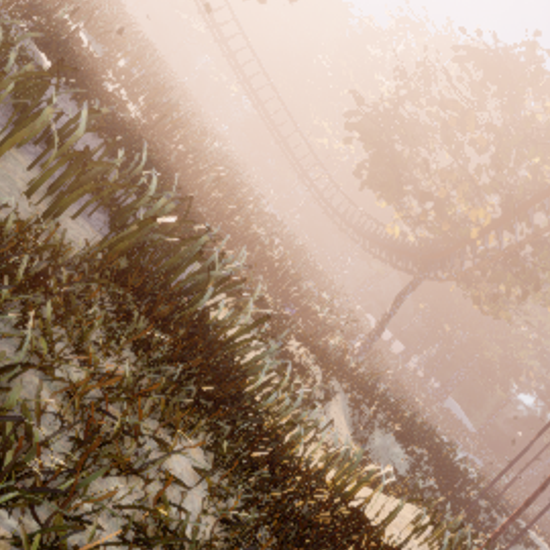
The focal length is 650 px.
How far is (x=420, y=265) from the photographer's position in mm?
35877

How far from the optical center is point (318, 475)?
9374mm

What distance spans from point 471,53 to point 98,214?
28.0 metres

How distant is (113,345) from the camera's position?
6.04 m

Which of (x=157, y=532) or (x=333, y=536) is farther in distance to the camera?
(x=333, y=536)

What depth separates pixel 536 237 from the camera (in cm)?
2858

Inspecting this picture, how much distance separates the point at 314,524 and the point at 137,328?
137 inches

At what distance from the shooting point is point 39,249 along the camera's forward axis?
5864 mm

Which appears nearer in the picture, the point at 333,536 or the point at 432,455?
the point at 333,536

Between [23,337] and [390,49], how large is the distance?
71437mm

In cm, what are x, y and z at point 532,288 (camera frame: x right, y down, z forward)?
(1415, 75, 3441)

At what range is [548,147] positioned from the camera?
107ft

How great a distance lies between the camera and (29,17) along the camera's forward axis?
1861 centimetres

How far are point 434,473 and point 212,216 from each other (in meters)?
12.0

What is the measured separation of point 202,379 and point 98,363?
194cm

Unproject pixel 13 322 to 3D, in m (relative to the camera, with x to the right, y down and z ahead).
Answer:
(-1.73, 0.38, 4.77)

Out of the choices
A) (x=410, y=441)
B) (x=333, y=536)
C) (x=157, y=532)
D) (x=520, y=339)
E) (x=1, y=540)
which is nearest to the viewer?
(x=1, y=540)

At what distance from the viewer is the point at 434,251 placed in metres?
36.0

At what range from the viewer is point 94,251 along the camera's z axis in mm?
6872

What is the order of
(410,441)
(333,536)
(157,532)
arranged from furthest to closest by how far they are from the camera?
(410,441) > (333,536) > (157,532)

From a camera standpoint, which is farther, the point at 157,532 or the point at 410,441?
the point at 410,441

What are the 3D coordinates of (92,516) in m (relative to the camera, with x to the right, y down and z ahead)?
(-0.91, 1.24, 3.33)

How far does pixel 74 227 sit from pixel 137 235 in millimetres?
1081
